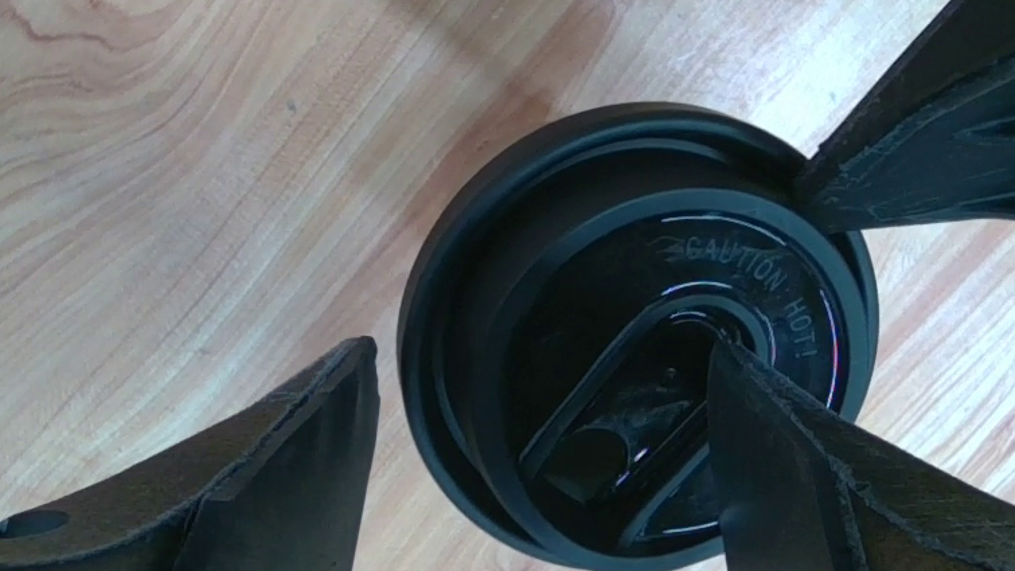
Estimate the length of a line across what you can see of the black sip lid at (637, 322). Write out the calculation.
True size ≈ 8.5 cm
Endpoints: (455, 506), (801, 157)
Apparent size = √((801 - 455)² + (506 - 157)²) = 491 px
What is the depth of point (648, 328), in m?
0.140
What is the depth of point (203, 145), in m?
0.220
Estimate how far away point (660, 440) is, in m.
0.147
